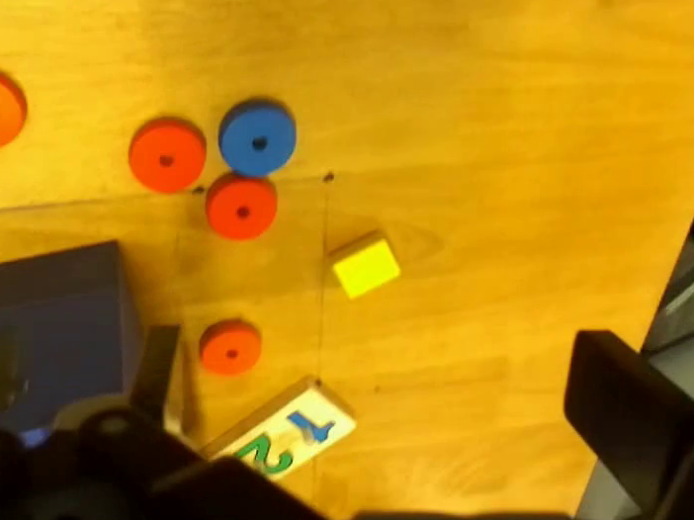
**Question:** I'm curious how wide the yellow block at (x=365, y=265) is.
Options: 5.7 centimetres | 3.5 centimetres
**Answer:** 3.5 centimetres

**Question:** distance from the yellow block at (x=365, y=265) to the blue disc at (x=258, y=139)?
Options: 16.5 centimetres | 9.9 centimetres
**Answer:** 9.9 centimetres

